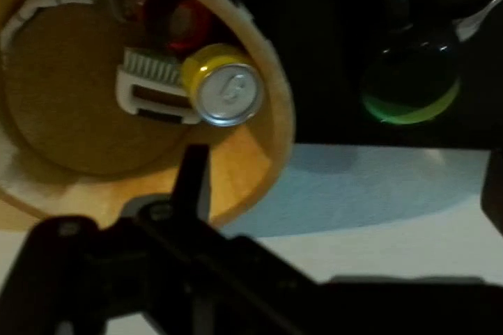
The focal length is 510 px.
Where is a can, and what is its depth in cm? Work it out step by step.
Position in the image: (219, 72)
Endpoints: (204, 47), (242, 122)
Span in the image = sqrt((242 - 204)^2 + (122 - 47)^2) = 84 px
Physical span ≈ 6.4 cm
Distance from the camera = focal length * physical span / span in the image = 510 * 6.4 / 84 = 38.9 cm
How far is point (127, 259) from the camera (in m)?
0.112
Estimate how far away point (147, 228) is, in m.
0.110
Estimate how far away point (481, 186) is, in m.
0.574
